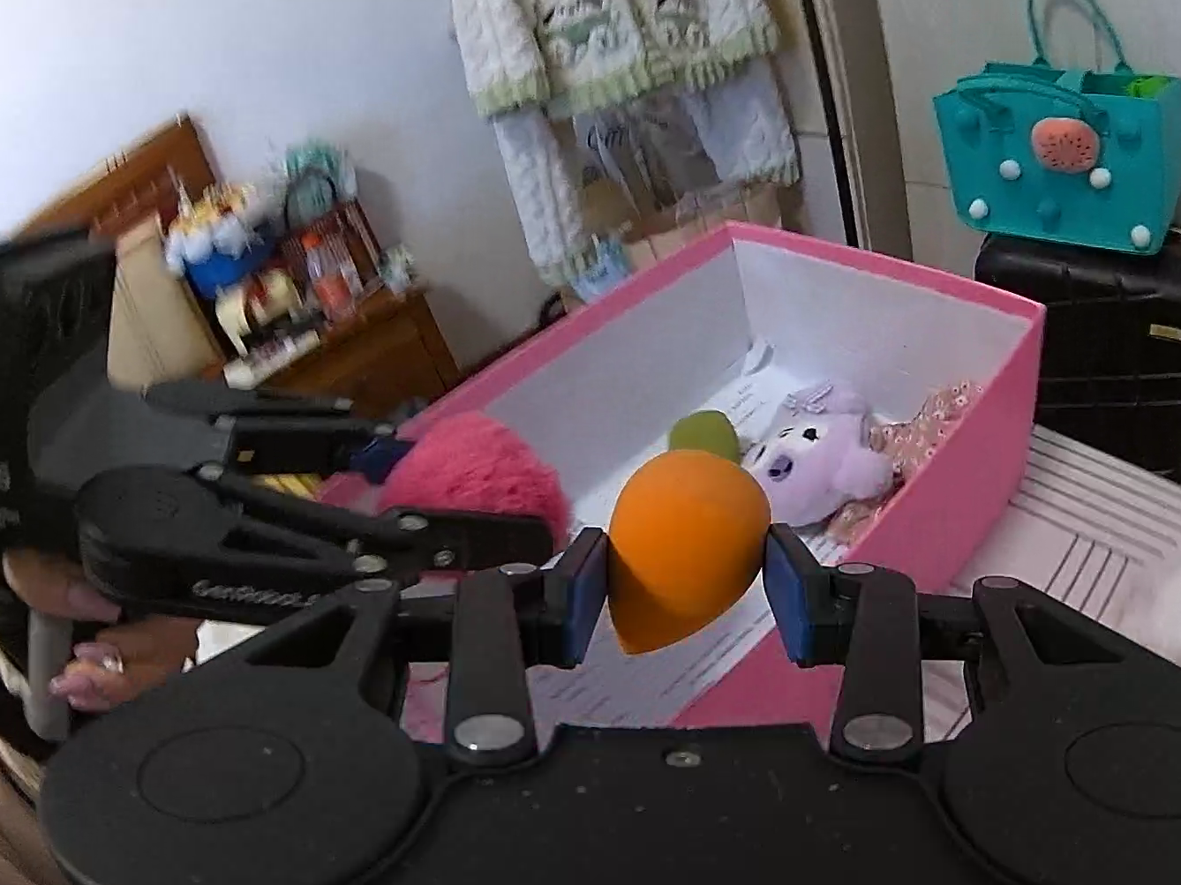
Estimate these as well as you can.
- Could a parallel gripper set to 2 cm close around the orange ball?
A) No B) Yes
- A) No
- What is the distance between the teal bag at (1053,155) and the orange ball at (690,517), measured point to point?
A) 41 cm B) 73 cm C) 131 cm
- B) 73 cm
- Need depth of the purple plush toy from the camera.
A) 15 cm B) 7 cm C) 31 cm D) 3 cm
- C) 31 cm
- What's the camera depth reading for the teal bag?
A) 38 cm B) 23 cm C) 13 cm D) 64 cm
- D) 64 cm
